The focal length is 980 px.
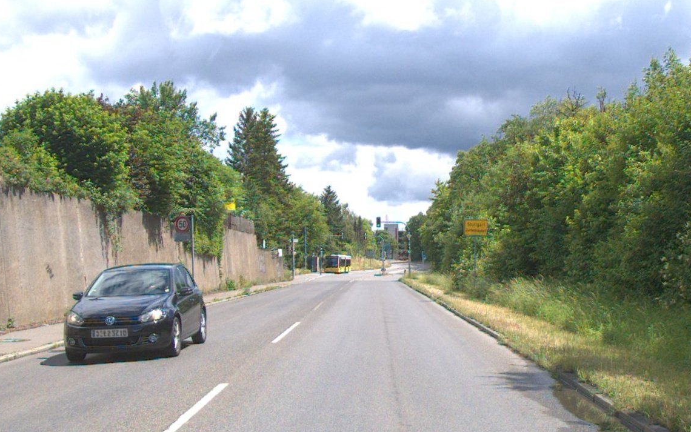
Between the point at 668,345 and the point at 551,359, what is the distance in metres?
2.70

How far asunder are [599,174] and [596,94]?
26.0 m

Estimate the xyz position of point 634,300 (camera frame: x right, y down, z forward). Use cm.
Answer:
(698, 196, 2328)

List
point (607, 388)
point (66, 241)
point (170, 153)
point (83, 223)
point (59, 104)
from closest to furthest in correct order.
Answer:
point (607, 388)
point (66, 241)
point (83, 223)
point (59, 104)
point (170, 153)

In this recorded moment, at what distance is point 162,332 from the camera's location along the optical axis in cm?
1624

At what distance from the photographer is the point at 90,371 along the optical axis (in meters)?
14.2

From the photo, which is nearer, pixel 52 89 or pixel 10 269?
pixel 10 269

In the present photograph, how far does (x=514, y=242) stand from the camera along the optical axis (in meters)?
39.9

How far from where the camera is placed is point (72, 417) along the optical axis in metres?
9.82

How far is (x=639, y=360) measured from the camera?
14205 millimetres

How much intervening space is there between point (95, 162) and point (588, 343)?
19.1 metres

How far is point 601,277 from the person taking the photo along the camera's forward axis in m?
27.1

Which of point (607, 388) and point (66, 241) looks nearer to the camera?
point (607, 388)

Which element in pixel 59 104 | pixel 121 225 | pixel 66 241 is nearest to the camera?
pixel 66 241

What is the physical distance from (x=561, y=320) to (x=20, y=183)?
43.7 feet

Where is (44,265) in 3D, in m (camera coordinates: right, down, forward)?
(-7.66, 1.22, 25.40)

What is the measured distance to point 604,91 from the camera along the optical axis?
185ft

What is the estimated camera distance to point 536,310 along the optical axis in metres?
26.6

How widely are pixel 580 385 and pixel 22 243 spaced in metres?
16.2

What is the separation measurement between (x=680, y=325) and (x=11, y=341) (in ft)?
43.0

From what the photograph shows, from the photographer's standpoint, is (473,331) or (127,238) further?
(127,238)

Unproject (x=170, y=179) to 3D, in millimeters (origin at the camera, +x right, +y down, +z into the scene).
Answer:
(-6573, -1282, 37324)

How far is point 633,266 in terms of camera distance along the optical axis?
23471 mm
